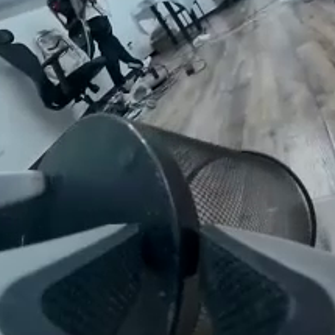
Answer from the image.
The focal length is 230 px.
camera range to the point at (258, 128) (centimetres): 62.9
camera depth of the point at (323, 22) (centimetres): 83.9
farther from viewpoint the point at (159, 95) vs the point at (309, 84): point at (159, 95)
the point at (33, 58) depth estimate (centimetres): 171.9
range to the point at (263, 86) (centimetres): 77.7
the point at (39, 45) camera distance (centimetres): 158.5
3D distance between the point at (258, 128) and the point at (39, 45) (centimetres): 182.7
